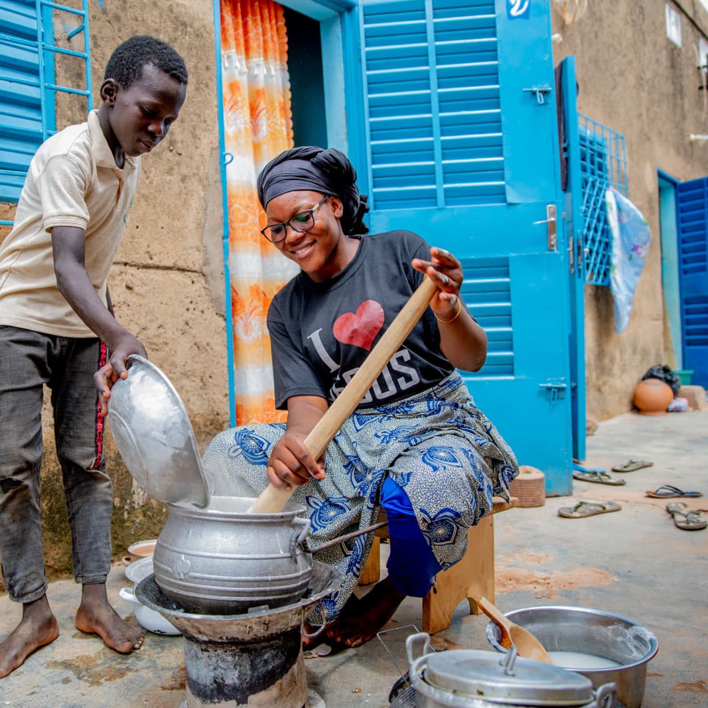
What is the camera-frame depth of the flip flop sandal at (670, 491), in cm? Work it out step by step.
Edges: (645, 493), (701, 492)
Physical span across the view ≈ 32.9 cm
Span in the image = √((701 - 645)² + (493 - 492)²) = 56 px
Focal length ≈ 700 px
Depth = focal length × physical span / span in the image = 700 × 32.9 / 56 = 411.2 cm
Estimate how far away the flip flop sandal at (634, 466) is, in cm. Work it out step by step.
Edges: (611, 470), (652, 462)
Physical span across the view ≈ 29.5 cm
Span in the image = √((652 - 611)² + (470 - 462)²) = 42 px
Depth = focal length × physical span / span in the image = 700 × 29.5 / 42 = 491.7 cm
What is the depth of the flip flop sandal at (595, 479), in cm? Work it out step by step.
Edges: (572, 474), (625, 481)
Physical span across the view ≈ 34.6 cm
Span in the image = √((625 - 572)² + (481 - 474)²) = 53 px
Depth = focal length × physical span / span in the image = 700 × 34.6 / 53 = 457.0 cm
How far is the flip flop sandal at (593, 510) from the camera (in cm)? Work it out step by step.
Edges: (557, 513), (620, 505)
Physical span across the view ≈ 34.4 cm
Span in the image = √((620 - 557)² + (513 - 505)²) = 64 px
Depth = focal length × physical span / span in the image = 700 × 34.4 / 64 = 376.2 cm
